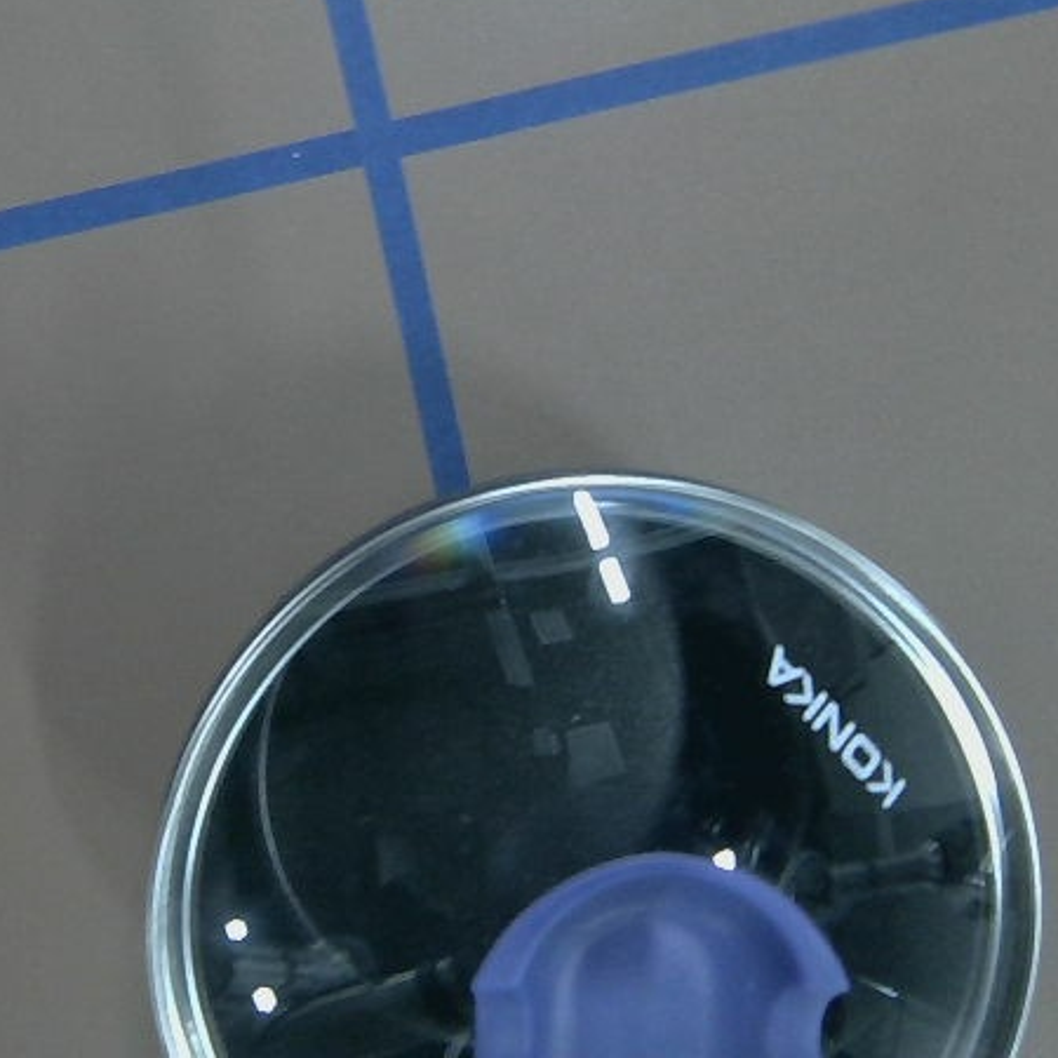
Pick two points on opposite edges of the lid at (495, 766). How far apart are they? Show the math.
Real size ~ 16.6 cm
Opposite edges: (179, 766), (1014, 766)
Size in the image = 1014 - 179 = 835 px
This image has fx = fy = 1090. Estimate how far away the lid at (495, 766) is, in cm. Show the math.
Distance = focal length * real size / size in the image = 1090 * 16.6 / 835 = 21.7 cm
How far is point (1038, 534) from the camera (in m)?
0.304
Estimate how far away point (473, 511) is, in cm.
21.4
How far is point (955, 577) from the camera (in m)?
0.304
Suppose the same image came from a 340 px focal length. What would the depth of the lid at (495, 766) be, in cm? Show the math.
Distance = focal length * real size / size in the image = 340 * 16.6 / 835 = 6.8 cm
